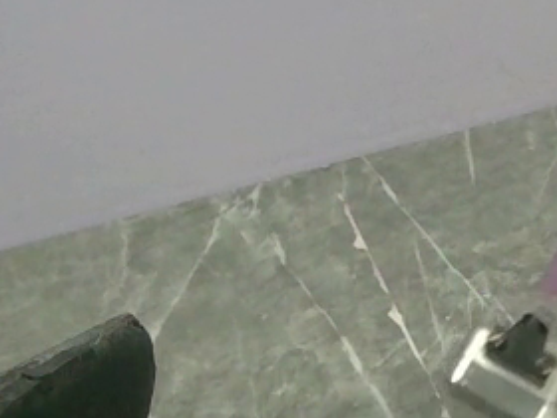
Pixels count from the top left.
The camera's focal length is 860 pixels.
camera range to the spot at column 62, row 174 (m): 0.65
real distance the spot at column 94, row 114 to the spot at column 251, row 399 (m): 0.23
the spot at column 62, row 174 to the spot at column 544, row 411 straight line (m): 0.46
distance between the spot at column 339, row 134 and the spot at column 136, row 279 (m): 0.19
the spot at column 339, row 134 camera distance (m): 0.69
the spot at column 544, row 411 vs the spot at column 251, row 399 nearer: spot at column 544, row 411
